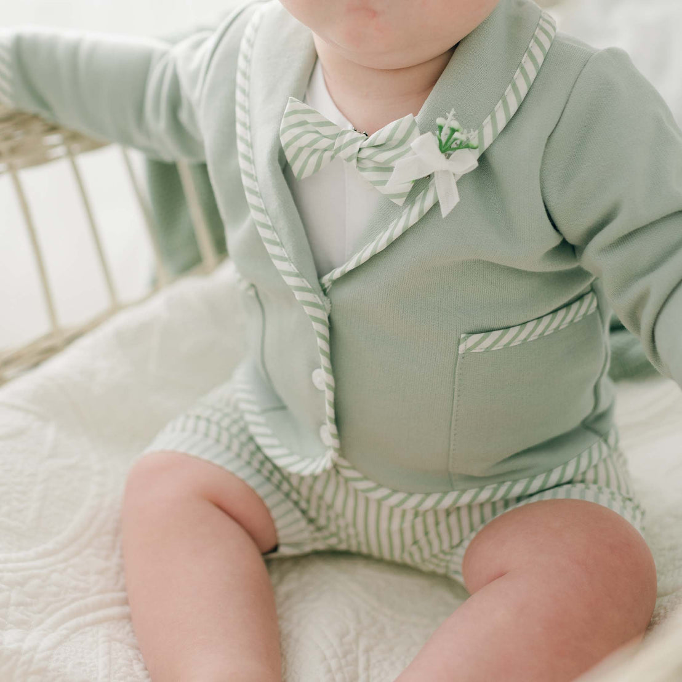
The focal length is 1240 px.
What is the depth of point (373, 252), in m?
0.62
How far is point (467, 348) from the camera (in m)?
0.64
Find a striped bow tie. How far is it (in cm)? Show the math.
Location: (346, 144)
Edge pixels: (279, 130), (413, 180)
Apparent size = √((413 - 279)² + (180 - 130)²) = 143 px
Real size ≈ 7.1 cm
Distance from the camera = focal length × real size / apparent size = 1240 × 7.1 / 143 = 61.6 cm
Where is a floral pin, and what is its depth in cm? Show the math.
Location: (440, 159)
Edge pixels: (407, 181), (460, 127)
Apparent size = √((460 - 407)² + (181 - 127)²) = 76 px
Real size ≈ 3.7 cm
Distance from the camera = focal length × real size / apparent size = 1240 × 3.7 / 76 = 60.4 cm
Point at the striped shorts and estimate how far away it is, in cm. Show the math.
Location: (374, 503)
Edge pixels: (136, 459), (640, 527)
Apparent size = √((640 - 136)² + (527 - 459)²) = 509 px
Real size ≈ 28.8 cm
Distance from the camera = focal length × real size / apparent size = 1240 × 28.8 / 509 = 70.2 cm
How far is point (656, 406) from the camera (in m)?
0.80
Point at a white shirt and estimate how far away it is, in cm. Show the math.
Location: (332, 194)
Edge pixels: (319, 61), (338, 266)
Apparent size = √((338 - 319)² + (266 - 61)²) = 206 px
Real size ≈ 10.8 cm
Distance from the camera = focal length × real size / apparent size = 1240 × 10.8 / 206 = 65.0 cm
